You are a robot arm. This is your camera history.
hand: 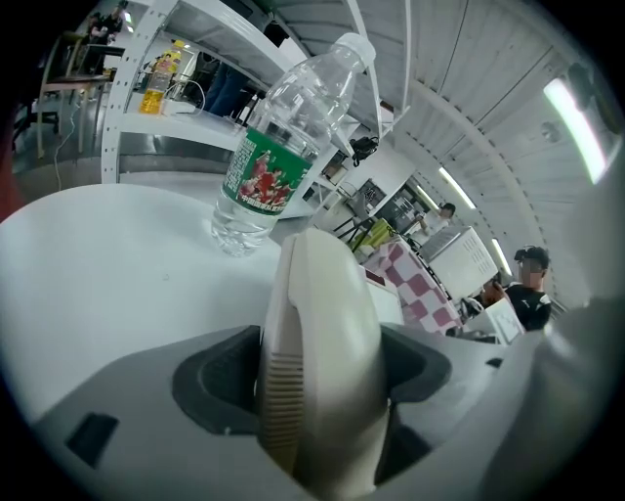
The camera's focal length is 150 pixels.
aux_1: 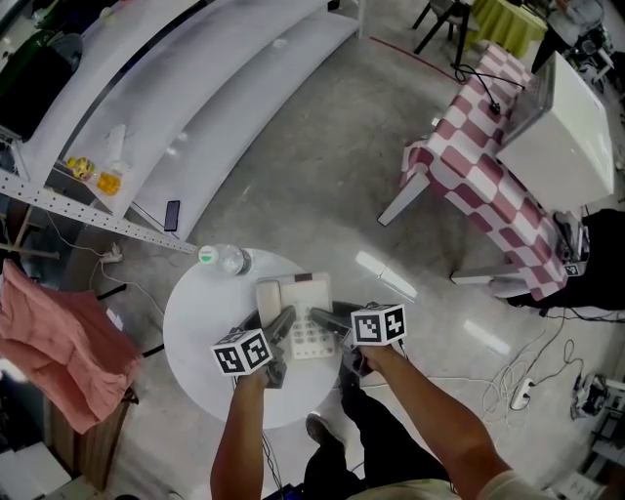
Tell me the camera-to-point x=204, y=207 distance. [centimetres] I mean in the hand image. 16.6 cm
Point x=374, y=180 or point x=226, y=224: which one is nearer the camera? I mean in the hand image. point x=226, y=224
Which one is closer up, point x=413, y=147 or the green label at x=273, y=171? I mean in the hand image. the green label at x=273, y=171
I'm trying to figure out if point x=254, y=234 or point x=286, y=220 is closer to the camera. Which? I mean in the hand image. point x=254, y=234
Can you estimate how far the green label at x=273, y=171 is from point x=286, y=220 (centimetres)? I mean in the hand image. 165.2 cm
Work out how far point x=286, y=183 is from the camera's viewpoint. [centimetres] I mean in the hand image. 10.8 cm
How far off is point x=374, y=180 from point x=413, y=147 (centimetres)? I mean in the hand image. 168.0 cm
